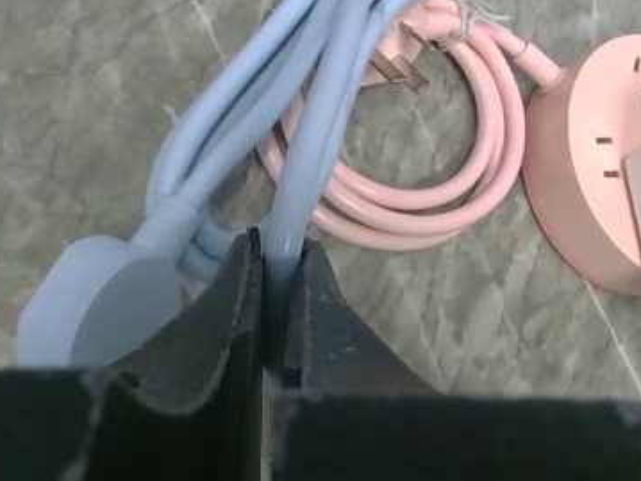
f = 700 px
1. State how much farther from the camera the point at (450, 174) is than the point at (191, 337).
6.6 inches.
2. Does the point at (211, 61) lie beyond 4 inches of the camera? Write 1 for yes and 0 for no.
1
3. Which is the more faraway one, the point at (477, 292) or the point at (93, 93)?
The point at (477, 292).
4. what depth is the point at (374, 294) at
9.4 inches.
